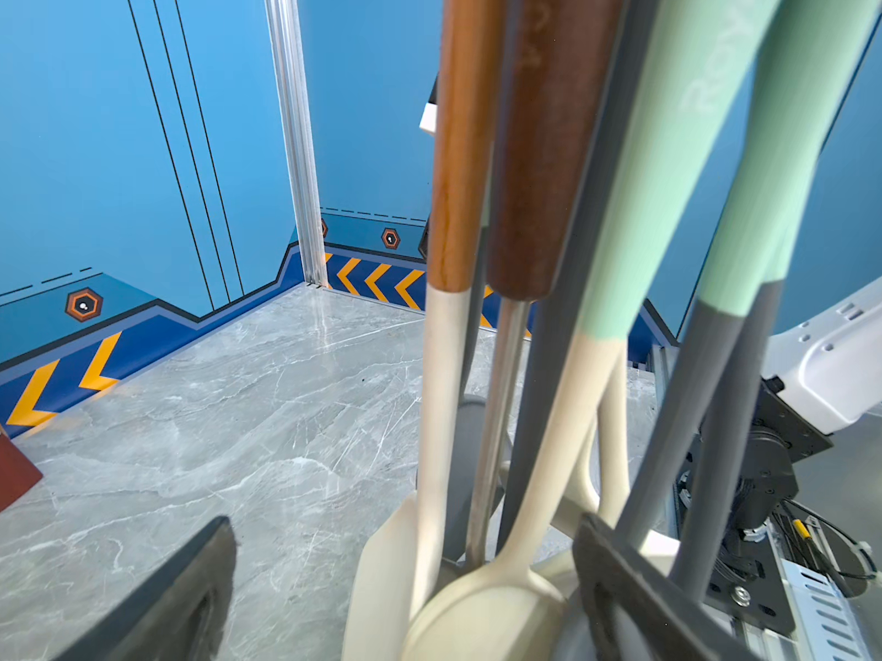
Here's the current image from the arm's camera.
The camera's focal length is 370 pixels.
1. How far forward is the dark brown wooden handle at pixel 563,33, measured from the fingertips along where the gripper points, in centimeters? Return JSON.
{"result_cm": 1.8}
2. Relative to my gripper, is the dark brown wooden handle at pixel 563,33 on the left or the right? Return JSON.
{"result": "right"}
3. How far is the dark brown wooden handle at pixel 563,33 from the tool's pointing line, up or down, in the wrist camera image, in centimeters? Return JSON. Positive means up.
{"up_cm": 10.2}
